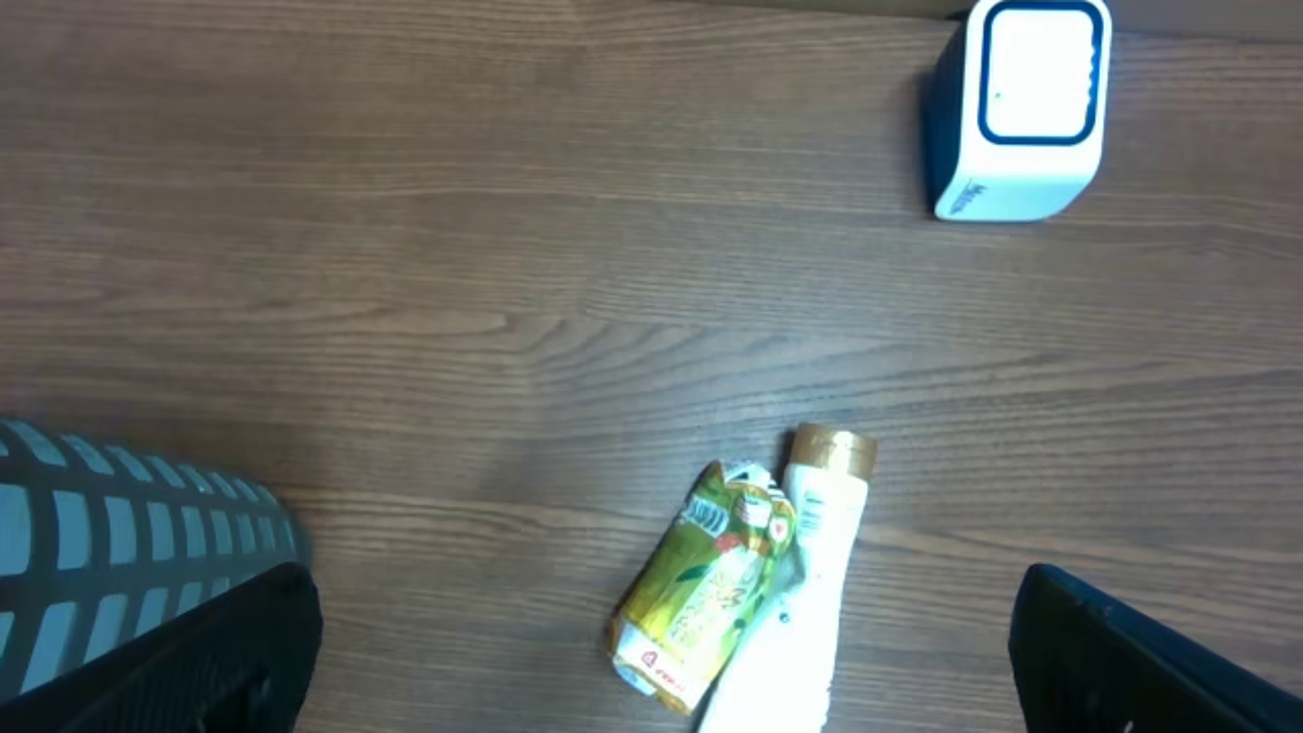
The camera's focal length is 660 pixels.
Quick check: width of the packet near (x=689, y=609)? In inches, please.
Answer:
2.6 in.
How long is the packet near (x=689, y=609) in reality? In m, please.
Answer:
0.137 m.
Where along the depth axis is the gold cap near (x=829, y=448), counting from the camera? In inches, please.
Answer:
14.8 in.
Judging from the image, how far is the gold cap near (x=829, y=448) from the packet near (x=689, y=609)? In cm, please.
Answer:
11.9 cm.
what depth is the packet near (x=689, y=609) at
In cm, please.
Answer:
36.0 cm.
